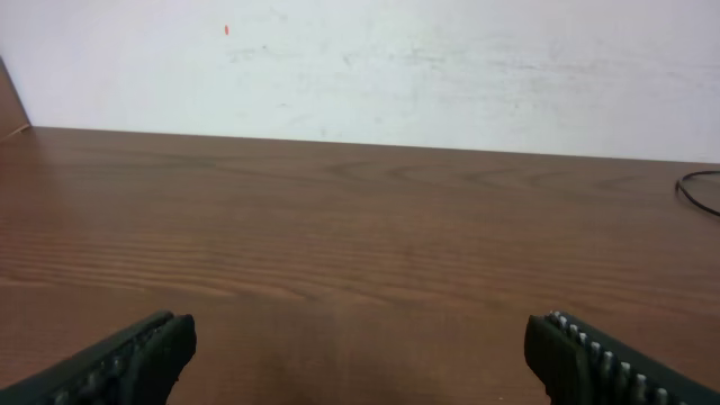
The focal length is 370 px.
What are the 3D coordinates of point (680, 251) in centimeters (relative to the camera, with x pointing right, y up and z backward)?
(35.7, -5.5, -40.7)

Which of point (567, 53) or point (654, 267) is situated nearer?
point (654, 267)

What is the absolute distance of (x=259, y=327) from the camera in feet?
0.965

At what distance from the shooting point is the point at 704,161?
0.625 m

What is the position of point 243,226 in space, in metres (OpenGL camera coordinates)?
(-0.133, -0.026, -0.406)

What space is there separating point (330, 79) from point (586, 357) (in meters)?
0.545

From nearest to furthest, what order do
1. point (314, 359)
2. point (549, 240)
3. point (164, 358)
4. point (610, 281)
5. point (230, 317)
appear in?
point (164, 358) → point (314, 359) → point (230, 317) → point (610, 281) → point (549, 240)

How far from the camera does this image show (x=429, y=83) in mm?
563

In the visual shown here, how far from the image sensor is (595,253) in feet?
1.298

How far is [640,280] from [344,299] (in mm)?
297

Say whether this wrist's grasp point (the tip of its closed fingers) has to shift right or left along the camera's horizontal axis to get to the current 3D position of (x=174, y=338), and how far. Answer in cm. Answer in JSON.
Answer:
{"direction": "left", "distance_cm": 4.5}

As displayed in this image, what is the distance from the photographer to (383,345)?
0.937 ft

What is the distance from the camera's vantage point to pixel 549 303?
1.087ft

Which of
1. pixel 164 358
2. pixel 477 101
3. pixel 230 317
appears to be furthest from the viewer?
pixel 477 101

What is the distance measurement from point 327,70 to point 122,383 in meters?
0.542

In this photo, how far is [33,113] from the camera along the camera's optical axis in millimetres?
603

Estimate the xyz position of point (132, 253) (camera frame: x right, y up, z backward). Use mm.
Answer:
(-229, -50, -359)

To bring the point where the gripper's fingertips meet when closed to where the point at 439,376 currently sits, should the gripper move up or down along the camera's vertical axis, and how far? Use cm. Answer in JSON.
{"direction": "down", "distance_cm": 9.3}

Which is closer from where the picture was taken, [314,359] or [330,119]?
[314,359]

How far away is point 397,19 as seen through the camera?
20.37 inches

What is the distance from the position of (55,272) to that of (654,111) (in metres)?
0.817

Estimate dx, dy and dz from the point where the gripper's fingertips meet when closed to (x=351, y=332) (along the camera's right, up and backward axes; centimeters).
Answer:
(-0.8, -7.1, -19.9)

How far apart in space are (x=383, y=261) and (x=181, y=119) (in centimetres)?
44.2

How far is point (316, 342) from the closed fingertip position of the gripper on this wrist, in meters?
0.207

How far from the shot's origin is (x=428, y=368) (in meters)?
0.270

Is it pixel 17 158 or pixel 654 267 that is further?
pixel 17 158

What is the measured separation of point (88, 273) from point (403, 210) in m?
0.330
